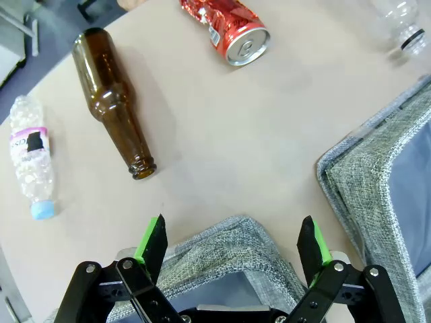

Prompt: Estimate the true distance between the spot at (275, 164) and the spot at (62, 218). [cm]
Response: 24cm.

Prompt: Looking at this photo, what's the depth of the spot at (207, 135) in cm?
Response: 22cm.

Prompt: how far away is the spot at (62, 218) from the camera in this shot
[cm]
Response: 24cm.

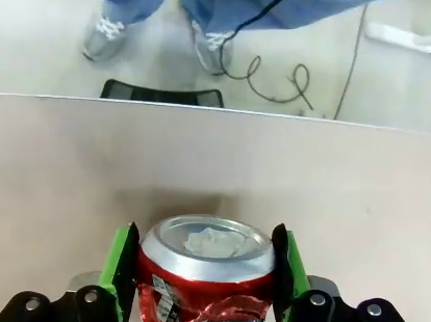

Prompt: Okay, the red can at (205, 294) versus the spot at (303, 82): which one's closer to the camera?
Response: The red can at (205, 294).

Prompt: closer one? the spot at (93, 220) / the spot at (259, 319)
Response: The spot at (259, 319).

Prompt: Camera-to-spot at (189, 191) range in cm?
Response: 16cm.

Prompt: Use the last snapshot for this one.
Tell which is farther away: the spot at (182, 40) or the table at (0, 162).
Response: The spot at (182, 40).

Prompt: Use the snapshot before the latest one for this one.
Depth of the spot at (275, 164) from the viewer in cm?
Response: 22cm.

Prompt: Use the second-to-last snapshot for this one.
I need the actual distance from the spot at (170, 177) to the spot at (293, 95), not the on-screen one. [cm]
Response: 14cm.

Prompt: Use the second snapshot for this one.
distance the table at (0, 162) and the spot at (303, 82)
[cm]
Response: 84cm.

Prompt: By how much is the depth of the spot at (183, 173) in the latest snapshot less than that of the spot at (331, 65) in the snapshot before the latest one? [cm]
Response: 5cm.

